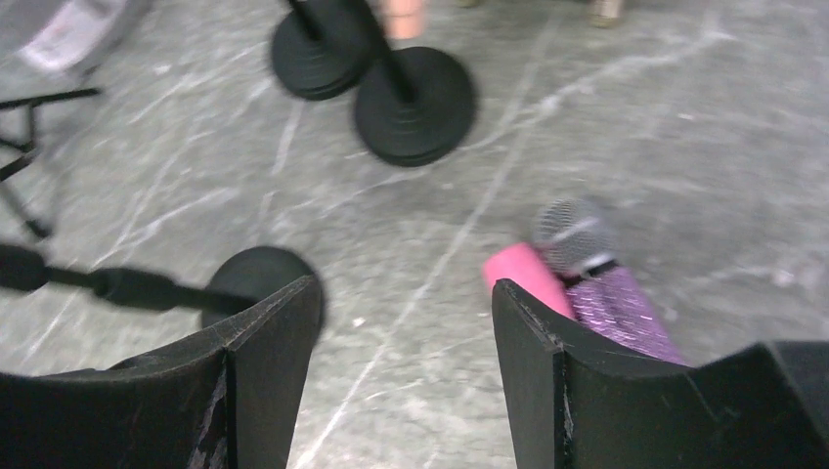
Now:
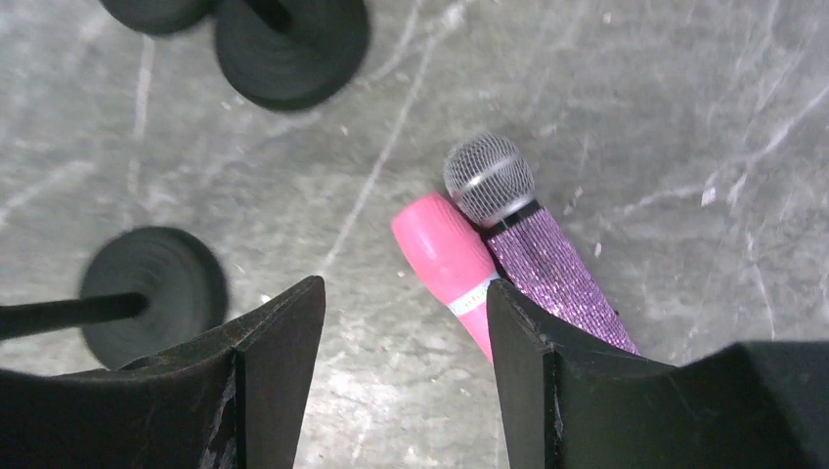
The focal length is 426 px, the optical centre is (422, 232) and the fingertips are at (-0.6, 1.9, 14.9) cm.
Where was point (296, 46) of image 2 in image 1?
[417, 116]
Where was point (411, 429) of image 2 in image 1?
[475, 464]
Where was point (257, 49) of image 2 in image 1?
[385, 115]
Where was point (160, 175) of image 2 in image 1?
[287, 206]
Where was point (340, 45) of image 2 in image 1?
[452, 118]
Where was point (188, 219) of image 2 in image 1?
[302, 244]
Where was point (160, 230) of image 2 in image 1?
[278, 251]
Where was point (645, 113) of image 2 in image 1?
[719, 198]
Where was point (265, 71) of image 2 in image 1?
[388, 133]
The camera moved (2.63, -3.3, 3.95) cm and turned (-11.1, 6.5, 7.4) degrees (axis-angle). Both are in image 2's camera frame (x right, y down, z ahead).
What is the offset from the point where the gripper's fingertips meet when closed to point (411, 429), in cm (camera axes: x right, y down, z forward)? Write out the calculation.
Same point in image 1: (475, 464)
Lens distortion: small
With the camera's turn undone = (475, 464) rotated by (11.1, -6.5, -7.4) degrees = (446, 360)
Shift in y = 360 - 429 = -69 px
Pixels from centre = 360 - 232 = 128 px
Depth = (focal length * move down - pixels from centre * move ahead) / shift = (426 * (-3.3) - 128 * 3.95) / (-69) = (-1405.8 - 505.6) / (-69) = -1911.4 / (-69) = 27.7 cm
Right of the camera = (x - centre x) * depth / focal length = (411 - 422) * 27.7 / 426 = -0.7 cm
Down from the camera = (y - centre y) * depth / focal length = (429 - 232) * 27.7 / 426 = 12.8 cm
Offset = (right, down, depth) - fingertips = (-0.7, 12.8, 27.7) - (-0.6, 1.9, 14.9) = (-0.1, 10.9, 12.8) cm
Between the fingers? no
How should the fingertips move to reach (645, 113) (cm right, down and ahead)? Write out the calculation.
Same point in image 1: (719, 198)
Lens distortion: small
With the camera's turn undone = (719, 198) rotated by (11.1, -6.5, -7.4) degrees = (651, 83)
Shift in y = 83 - 113 = -30 px
Pixels from centre = 83 - 232 = -149 px
Depth = (focal length * move down - pixels from centre * move ahead) / shift = (426 * (-3.3) - (-149) * 3.95) / (-30) = (-1405.8 - (-588.55)) / (-30) = -817.25 / (-30) = 27.2 cm
Right of the camera: about 14.4 cm
Down from the camera: about -7.6 cm
Offset = (right, down, depth) - fingertips = (14.4, -7.6, 27.2) - (-0.6, 1.9, 14.9) = (15.0, -9.5, 12.3) cm
Between the fingers? no
